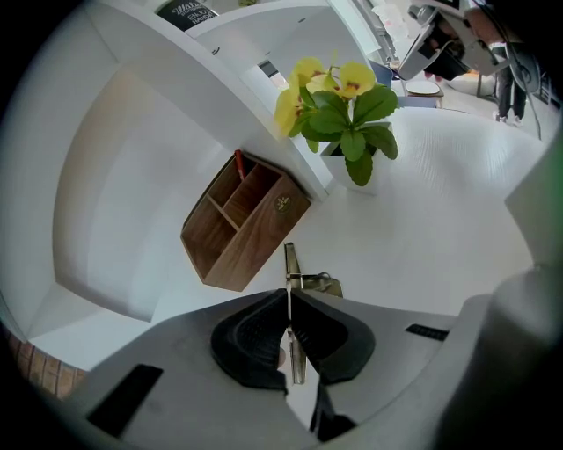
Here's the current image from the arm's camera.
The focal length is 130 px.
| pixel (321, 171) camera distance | 0.19 metres |
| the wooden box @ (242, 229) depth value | 0.16 metres |
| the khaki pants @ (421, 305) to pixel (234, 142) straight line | not in the image |
